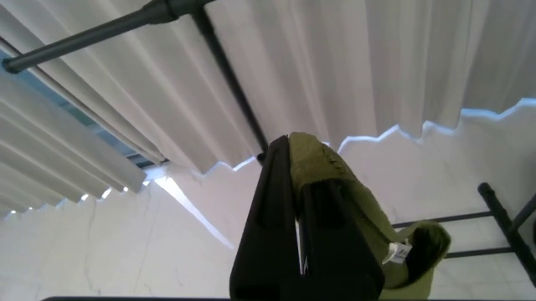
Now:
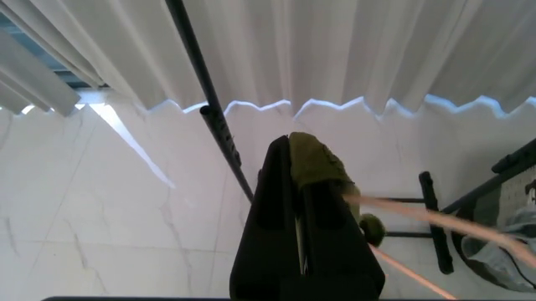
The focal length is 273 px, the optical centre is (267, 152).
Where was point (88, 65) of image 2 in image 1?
[152, 146]
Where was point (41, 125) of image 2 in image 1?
[118, 204]
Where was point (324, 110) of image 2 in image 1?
[363, 145]
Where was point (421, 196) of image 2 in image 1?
[487, 209]
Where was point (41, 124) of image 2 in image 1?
[118, 203]
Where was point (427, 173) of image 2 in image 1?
[485, 184]
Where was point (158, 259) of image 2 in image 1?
out of view
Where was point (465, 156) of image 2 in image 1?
[524, 161]
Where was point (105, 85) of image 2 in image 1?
[166, 160]
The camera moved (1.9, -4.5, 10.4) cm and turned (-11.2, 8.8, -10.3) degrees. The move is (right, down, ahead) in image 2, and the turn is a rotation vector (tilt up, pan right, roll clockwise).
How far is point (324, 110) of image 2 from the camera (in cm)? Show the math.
In image 1: (363, 145)
Lens distortion: small
Corrected for the turn = (363, 145) rotated by (11.2, -8.8, 10.3) degrees = (324, 106)
Parallax in y = 106 − 110 = -4 px, too small to triangulate
Depth ≈ 141.6 cm
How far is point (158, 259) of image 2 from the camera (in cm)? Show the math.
In image 1: out of view, so can't triangulate
Depth ≈ 113.5 cm
